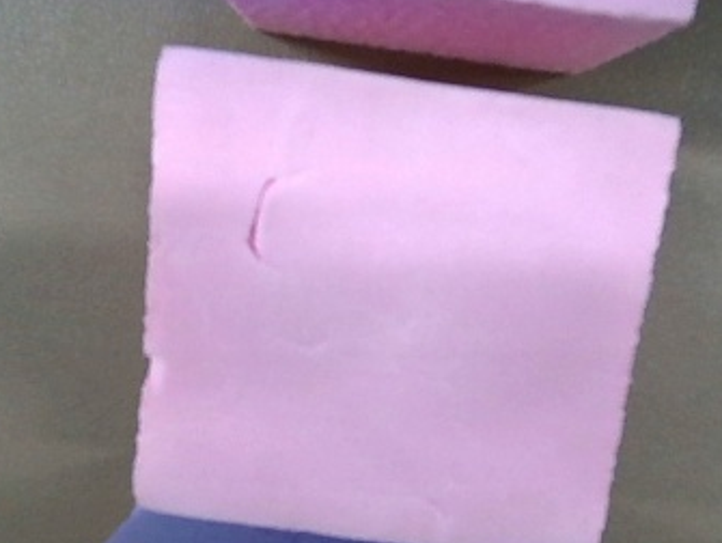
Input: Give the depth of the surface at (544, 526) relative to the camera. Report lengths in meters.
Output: 0.104
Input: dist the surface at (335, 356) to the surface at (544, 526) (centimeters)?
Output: 3.5
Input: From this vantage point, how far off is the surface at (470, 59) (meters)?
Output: 0.149
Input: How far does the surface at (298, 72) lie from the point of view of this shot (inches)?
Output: 3.9
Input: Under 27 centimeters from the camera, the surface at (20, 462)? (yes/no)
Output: Yes
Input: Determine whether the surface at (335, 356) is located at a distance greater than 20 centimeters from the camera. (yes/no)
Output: No
